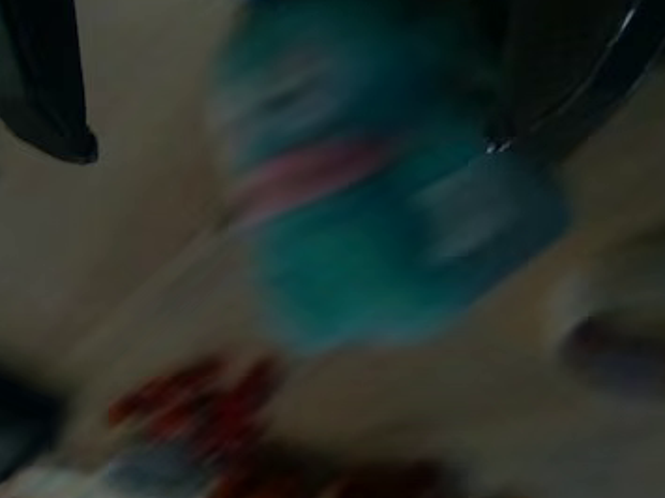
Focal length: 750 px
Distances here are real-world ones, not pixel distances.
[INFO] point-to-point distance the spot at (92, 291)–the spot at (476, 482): 28 cm
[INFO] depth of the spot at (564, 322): 30 cm
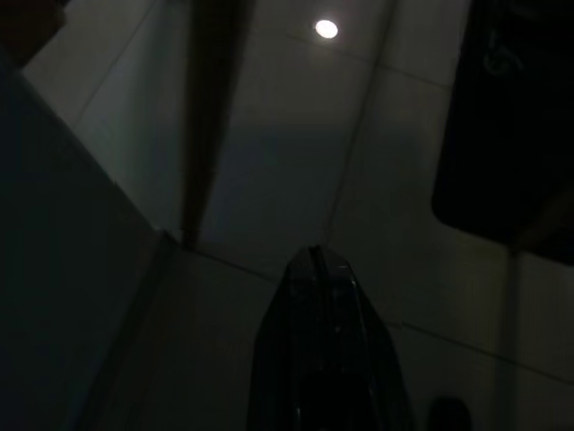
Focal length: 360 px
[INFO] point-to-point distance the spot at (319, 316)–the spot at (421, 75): 98 cm
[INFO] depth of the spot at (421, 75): 91 cm
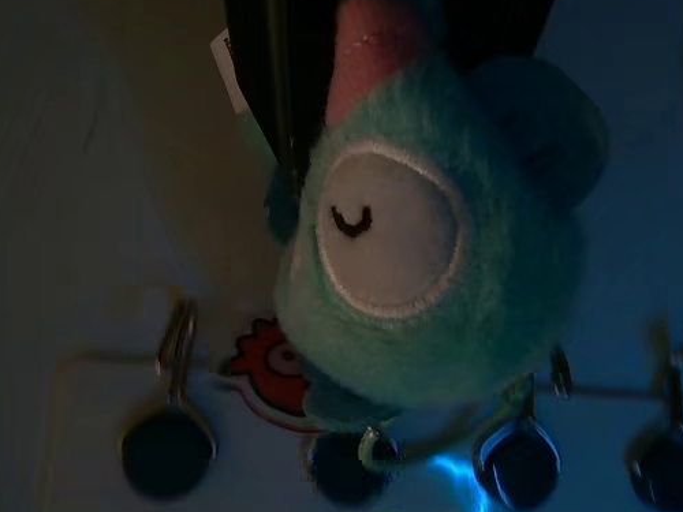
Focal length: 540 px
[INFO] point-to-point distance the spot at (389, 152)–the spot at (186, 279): 9 cm
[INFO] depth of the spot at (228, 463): 14 cm
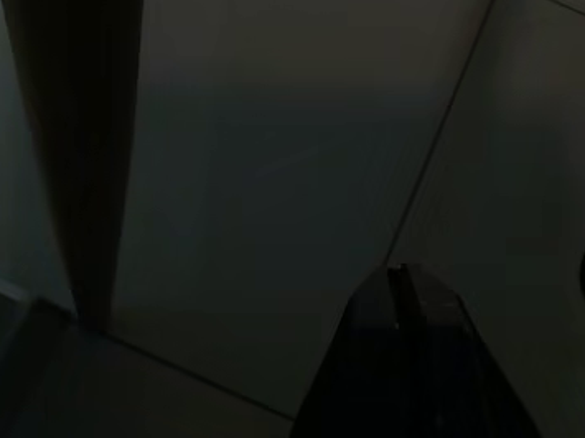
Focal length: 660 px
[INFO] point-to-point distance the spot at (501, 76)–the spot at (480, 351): 77 cm
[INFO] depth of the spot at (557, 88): 78 cm
